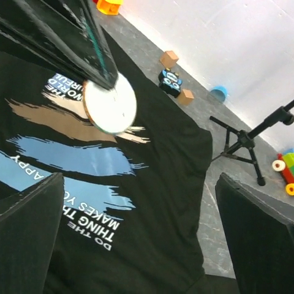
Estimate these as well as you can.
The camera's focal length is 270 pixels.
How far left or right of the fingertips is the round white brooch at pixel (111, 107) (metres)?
Left by 0.018 metres.
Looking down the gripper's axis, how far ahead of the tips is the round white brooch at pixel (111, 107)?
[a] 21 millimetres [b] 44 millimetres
b
